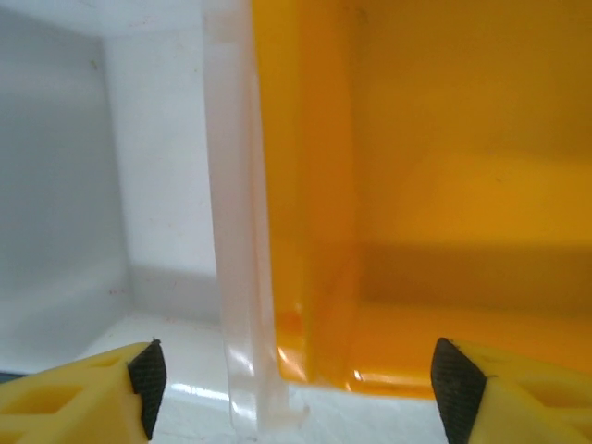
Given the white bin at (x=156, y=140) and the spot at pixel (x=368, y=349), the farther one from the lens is the white bin at (x=156, y=140).
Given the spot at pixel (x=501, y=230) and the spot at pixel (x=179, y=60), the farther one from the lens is the spot at pixel (x=179, y=60).
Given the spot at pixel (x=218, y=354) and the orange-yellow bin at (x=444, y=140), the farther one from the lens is the spot at pixel (x=218, y=354).
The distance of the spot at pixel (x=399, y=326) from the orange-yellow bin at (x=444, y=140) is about 8 cm.
